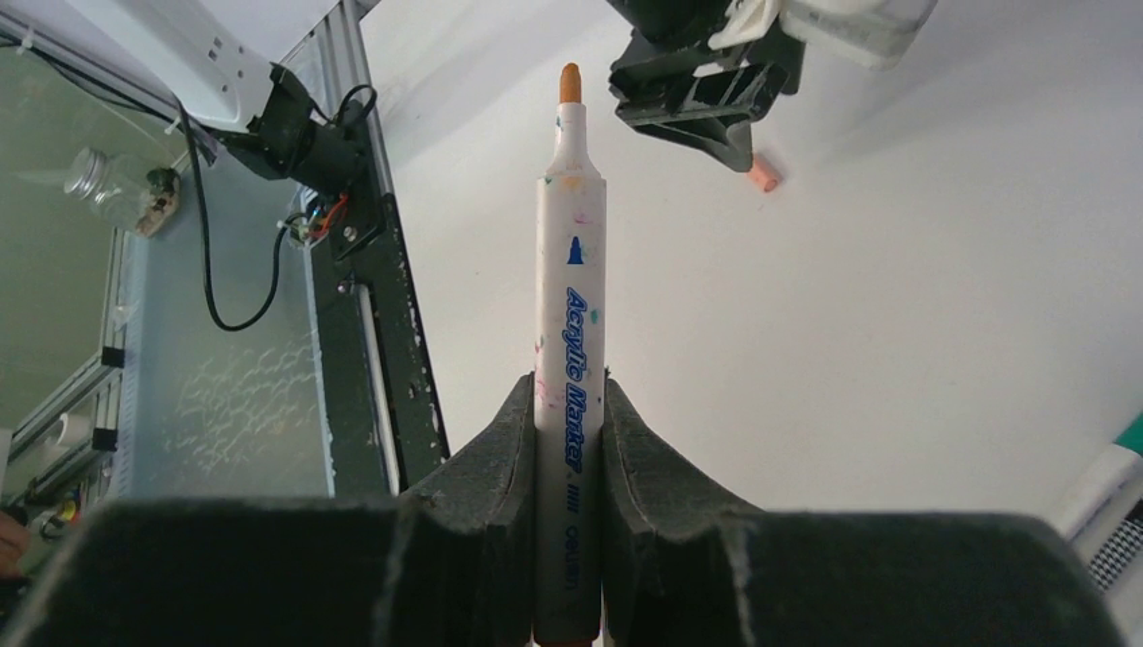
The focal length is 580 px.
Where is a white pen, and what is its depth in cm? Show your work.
Pixel: (573, 188)
Opposite edges: (537, 354), (603, 355)
Size in the image = √((603 − 537)² + (355 − 354)²) = 66 px
Real size ≈ 1.2 cm
Distance = focal length × real size ÷ size in the image = 580 × 1.2 ÷ 66 = 10.5 cm
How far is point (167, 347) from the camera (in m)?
0.728
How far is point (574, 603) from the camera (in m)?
0.100
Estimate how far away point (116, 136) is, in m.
0.808
